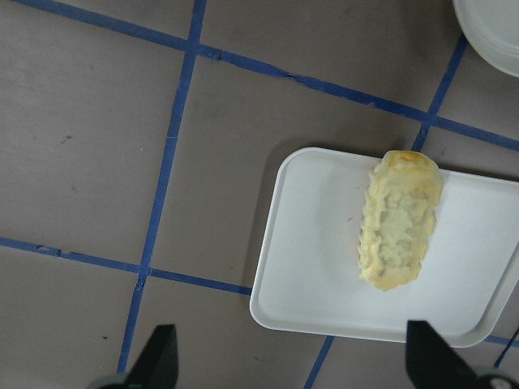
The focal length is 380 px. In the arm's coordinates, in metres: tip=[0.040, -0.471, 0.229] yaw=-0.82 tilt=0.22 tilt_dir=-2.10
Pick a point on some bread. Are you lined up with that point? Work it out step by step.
Bread: pixel (404, 190)
Where the gripper would land: (257, 179)
Error right in the image ≈ 0.129 m
Error up in the image ≈ -0.003 m
Image right, in the arm's axes = (cos(yaw), sin(yaw)) = (cos(-0.82), sin(-0.82)) = (0.682, -0.731)
Image up, in the arm's axes = (-sin(yaw), cos(yaw)) = (0.731, 0.682)
Move = error right × image right + error up × image up = 0.129 × (0.682, -0.731) + (-0.003) × (0.731, 0.682) = (0.086, -0.096) m
New position = tip + move = (0.040, -0.471) + (0.086, -0.096) = (0.126, -0.567) m
Distance to move = √(0.086² + (-0.096)²) = 0.129 m
Lined up (within 0.02 m)? 0.129 ≥ 0.02, so no
